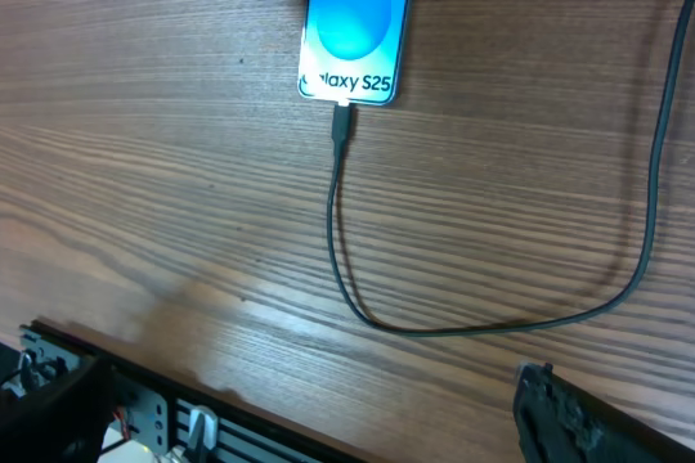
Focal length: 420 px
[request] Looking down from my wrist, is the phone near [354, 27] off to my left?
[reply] no
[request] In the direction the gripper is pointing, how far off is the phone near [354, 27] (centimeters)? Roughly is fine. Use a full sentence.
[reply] The forward offset of the phone near [354, 27] from the gripper's fingertips along the approach axis is 22 cm.
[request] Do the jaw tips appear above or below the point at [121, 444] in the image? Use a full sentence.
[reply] The jaw tips appear above the point at [121, 444] in the image.
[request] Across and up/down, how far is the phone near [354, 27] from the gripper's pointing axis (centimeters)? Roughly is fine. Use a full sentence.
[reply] Aligning the claw with the phone near [354, 27] in the tool frame takes 2 cm right and 8 cm up.
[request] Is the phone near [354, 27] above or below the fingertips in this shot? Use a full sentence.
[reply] In the shot, the phone near [354, 27] is above the fingertips.
